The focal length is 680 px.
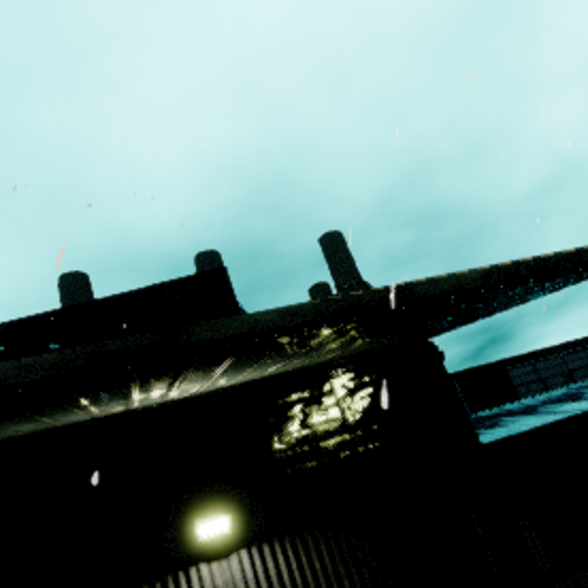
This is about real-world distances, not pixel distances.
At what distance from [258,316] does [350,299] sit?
0.80 metres

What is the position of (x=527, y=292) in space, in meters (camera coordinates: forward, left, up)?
(7.47, -2.68, -0.01)

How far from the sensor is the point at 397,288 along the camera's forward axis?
605cm

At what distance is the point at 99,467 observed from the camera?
1122cm

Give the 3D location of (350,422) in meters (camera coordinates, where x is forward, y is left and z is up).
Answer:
(11.96, -1.05, -2.29)

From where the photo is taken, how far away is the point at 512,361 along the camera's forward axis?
2359 centimetres

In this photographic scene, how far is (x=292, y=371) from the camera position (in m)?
11.7

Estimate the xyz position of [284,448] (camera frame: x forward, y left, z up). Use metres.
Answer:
(11.61, 0.09, -2.61)

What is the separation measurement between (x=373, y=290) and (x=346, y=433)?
20.8 feet

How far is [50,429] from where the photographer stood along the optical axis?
10.5 m

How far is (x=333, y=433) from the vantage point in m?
11.8

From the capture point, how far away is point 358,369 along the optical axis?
41.3ft

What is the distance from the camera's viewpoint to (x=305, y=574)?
1050cm

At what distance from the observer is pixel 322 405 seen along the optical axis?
12.1 metres
